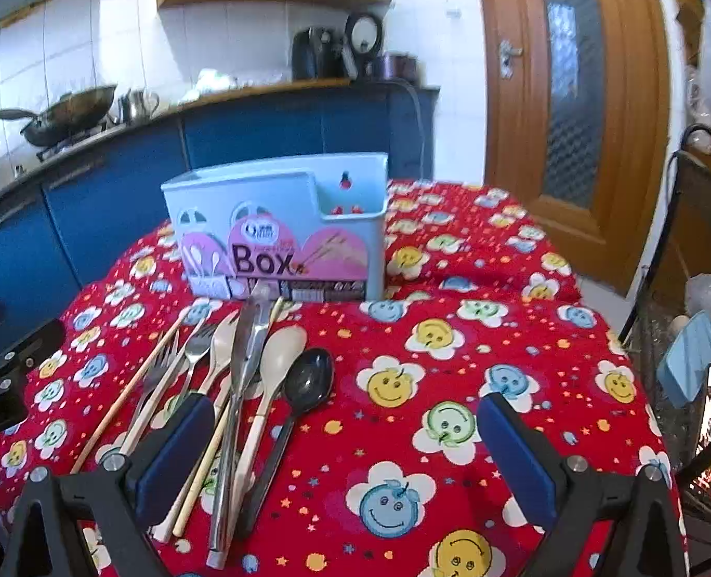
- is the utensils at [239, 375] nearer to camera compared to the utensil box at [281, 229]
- Yep.
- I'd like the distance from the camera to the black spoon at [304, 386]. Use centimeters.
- 17.3cm.
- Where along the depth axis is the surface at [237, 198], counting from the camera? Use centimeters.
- 22.0cm.
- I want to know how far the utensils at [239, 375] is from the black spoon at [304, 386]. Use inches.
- 1.6in.
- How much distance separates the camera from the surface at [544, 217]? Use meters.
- 1.286m.
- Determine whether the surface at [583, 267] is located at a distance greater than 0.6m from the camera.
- Yep.
